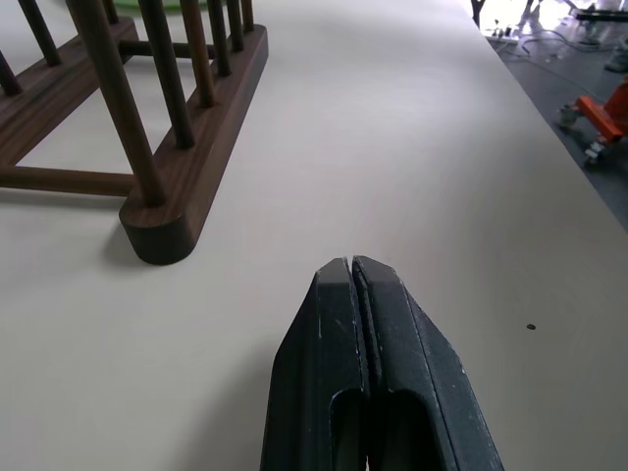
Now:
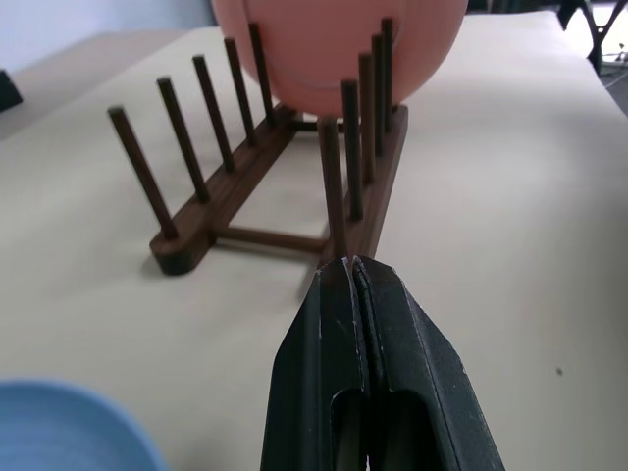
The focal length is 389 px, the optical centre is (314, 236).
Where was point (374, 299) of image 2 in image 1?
on the gripper
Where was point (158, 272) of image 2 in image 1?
out of view
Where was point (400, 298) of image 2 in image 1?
on the gripper
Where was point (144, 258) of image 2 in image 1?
out of view
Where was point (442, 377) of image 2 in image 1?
on the gripper
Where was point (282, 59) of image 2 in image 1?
out of view
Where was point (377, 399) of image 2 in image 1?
on the gripper
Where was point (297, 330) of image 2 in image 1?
on the gripper
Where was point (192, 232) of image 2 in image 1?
out of view
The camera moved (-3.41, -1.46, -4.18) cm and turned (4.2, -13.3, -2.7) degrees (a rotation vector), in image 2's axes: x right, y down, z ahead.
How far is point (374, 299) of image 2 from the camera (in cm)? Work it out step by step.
Match in image 1: it moves with the camera, so can't triangulate
Estimated depth ≈ 7.3 cm
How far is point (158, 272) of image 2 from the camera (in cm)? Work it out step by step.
Match in image 1: out of view, so can't triangulate
Estimated depth ≈ 24.3 cm
